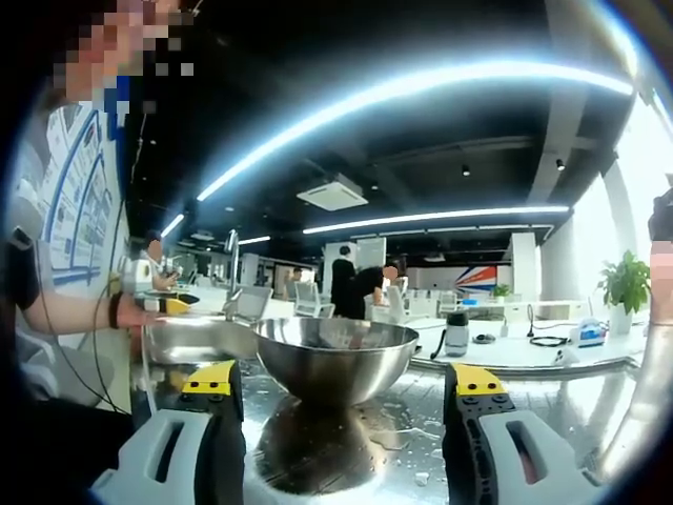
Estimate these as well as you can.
What depth would a depth sensor at the camera report for point (x=493, y=149)? Reply in plain English.
=> Looks like 2113 mm.
what's the gap in depth from the counter located at (x=421, y=421) to the small jar located at (x=455, y=335)
Reply in plain English.
=> 374 mm more distance.
How far is the small jar located at (x=455, y=335) located from the shiny steel bowl located at (x=334, y=361)? Reply in plain English.
=> It's about 517 mm.
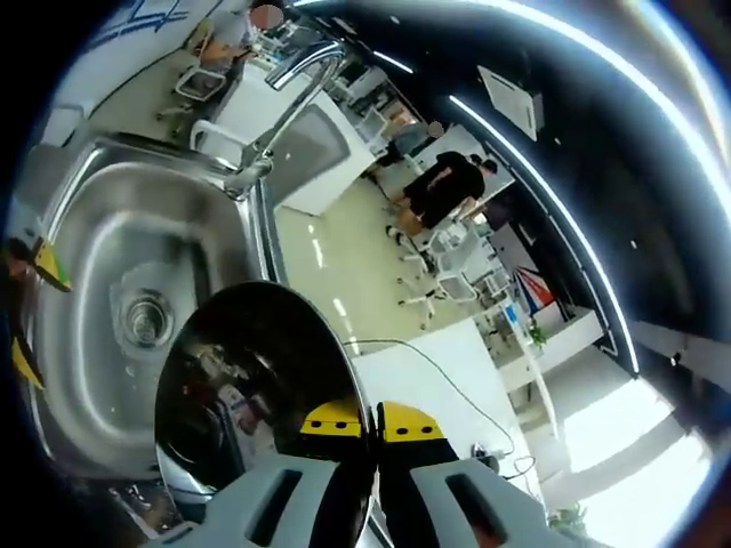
What depth would a depth sensor at the camera report for point (x=366, y=122)? Reply in plain English.
=> Looks like 2732 mm.
what's the gap in depth from point (x=521, y=119) to point (x=556, y=399)
Reply in plain English.
=> 722 mm more distance.
How far is point (x=521, y=119) located from point (x=347, y=202)? Reply in plain English.
=> It's about 2528 mm.
